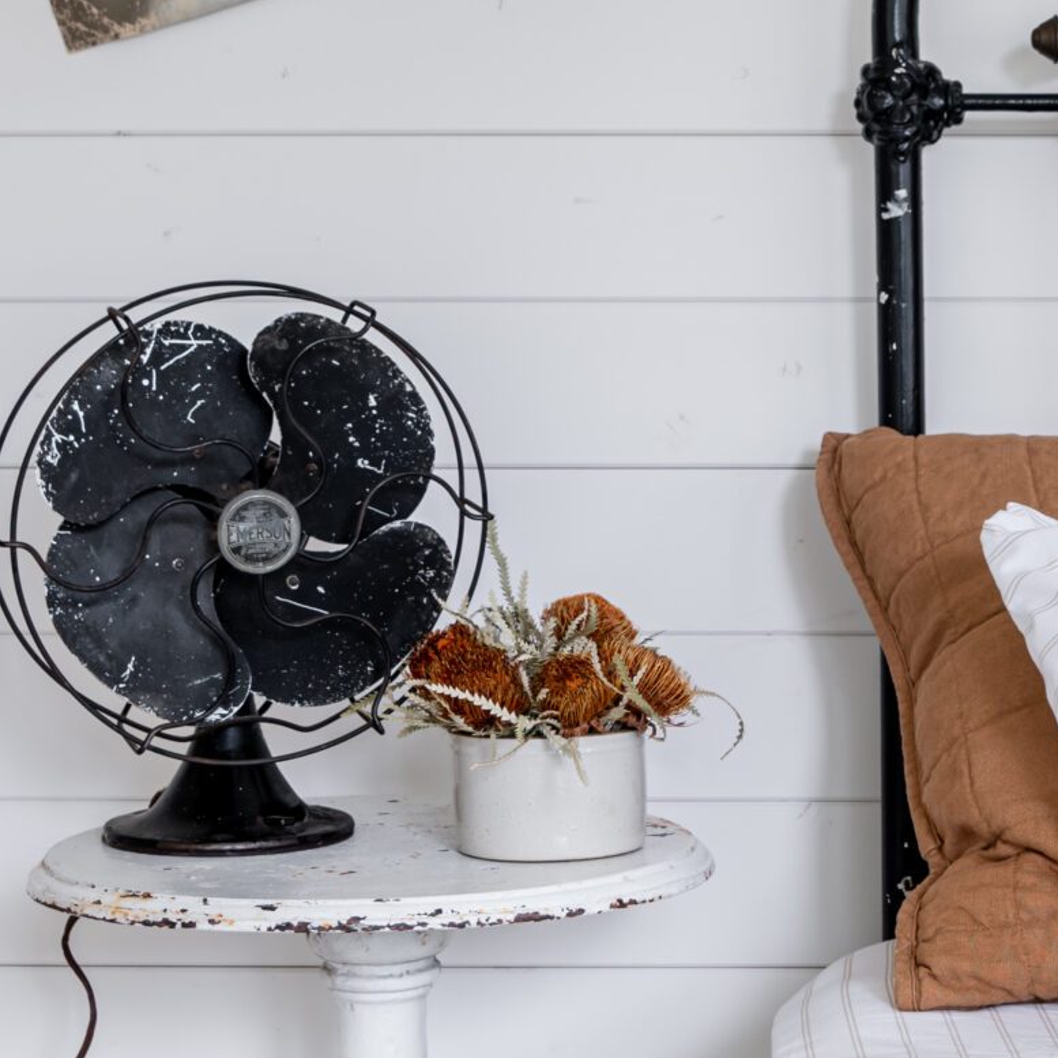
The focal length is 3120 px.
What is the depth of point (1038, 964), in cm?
190.0
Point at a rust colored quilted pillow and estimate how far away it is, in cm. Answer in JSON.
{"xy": [990, 692], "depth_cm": 196.6}
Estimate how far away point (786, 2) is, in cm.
220.5
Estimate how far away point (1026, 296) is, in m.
2.212
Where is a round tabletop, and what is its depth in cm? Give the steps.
Position in the image: (362, 880)
Edge pixels: (34, 887), (704, 873)
Size in pixels = √((704 − 34)² + (887 − 873)²) = 670 px
Real size ≈ 40.9 cm
Depth = focal length × real size / size in pixels = 3120 × 40.9 / 670 = 190.5 cm
